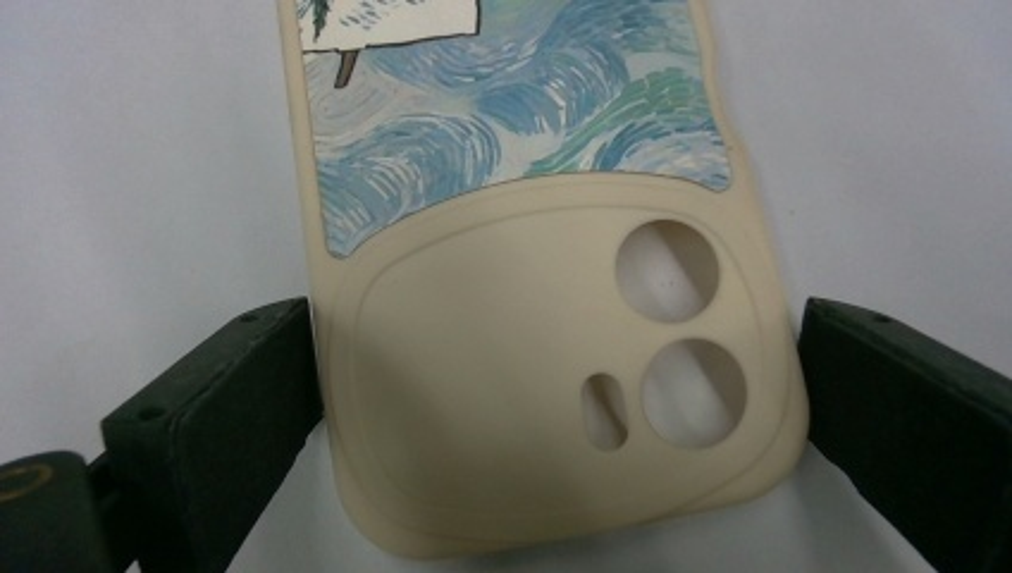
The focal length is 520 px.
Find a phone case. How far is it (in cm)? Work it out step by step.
Pixel: (538, 359)
Endpoints: (312, 286), (761, 226)
Size in pixels = √((761 − 312)² + (286 − 226)²) = 453 px
True size ≈ 8.0 cm
Distance from the camera = focal length × true size / size in pixels = 520 × 8.0 / 453 = 9.2 cm
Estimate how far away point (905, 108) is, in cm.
10.7
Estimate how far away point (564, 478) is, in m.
0.088
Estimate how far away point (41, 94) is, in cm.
11.2
